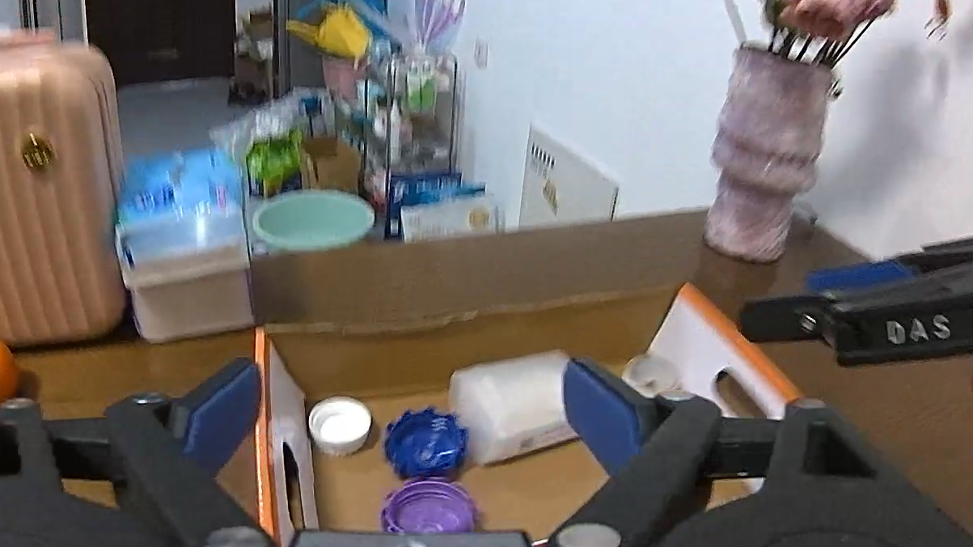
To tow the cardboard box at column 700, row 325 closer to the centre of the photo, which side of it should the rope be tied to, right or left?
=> Left.
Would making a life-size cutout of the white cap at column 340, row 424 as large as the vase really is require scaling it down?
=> No.
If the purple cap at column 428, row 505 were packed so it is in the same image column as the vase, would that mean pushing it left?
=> No.
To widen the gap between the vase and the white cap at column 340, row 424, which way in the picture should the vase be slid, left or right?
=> Right.
